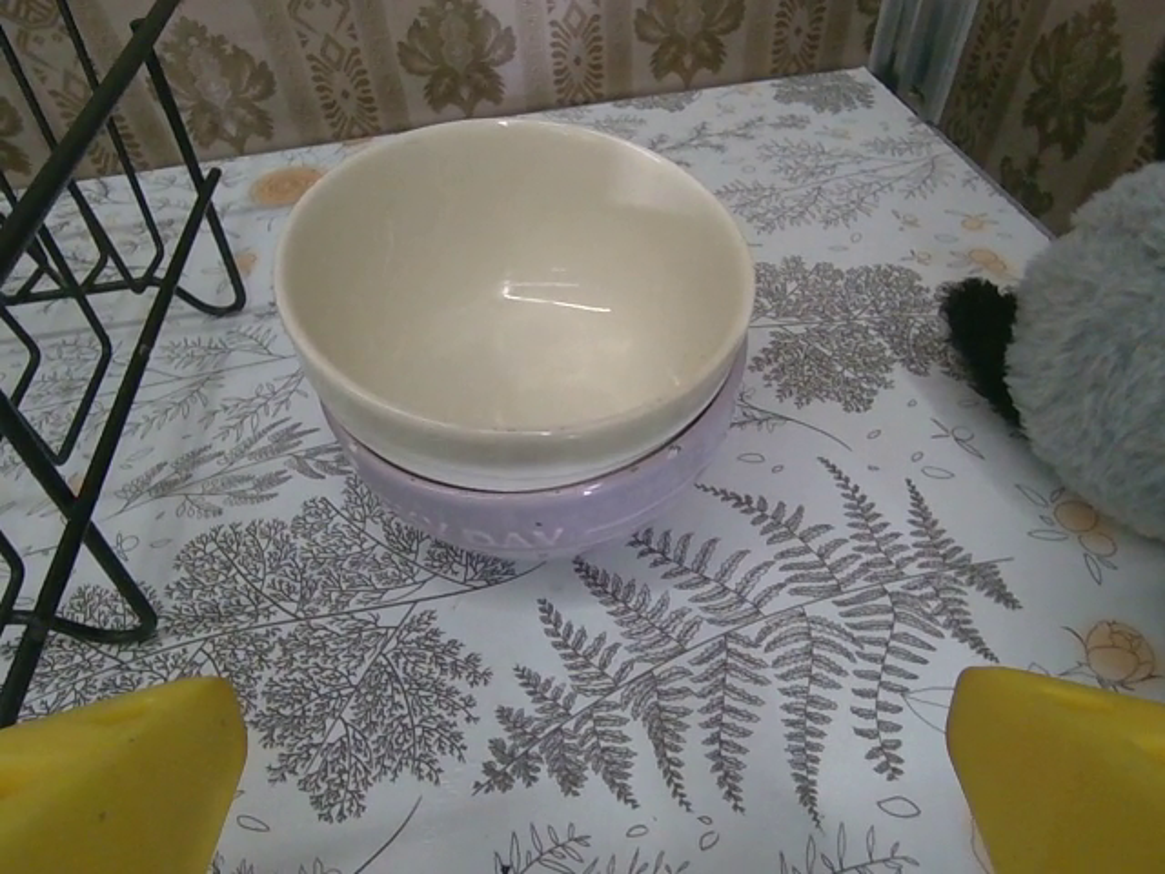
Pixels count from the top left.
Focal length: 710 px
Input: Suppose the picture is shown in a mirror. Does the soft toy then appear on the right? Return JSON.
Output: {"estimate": "no"}
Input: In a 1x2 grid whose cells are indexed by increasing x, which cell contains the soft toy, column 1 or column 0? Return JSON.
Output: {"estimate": "column 1"}
